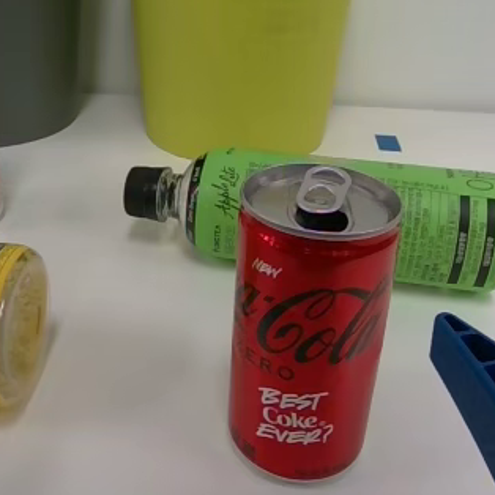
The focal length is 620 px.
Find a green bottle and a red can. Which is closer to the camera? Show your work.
Green bottle: pixel (446, 226), depth ≈ 30.6 cm
Red can: pixel (316, 268), depth ≈ 18.4 cm
Depths: 18.4 < 30.6
Closer: red can
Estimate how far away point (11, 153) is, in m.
0.499
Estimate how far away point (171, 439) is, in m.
0.240
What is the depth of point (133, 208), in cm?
35.6
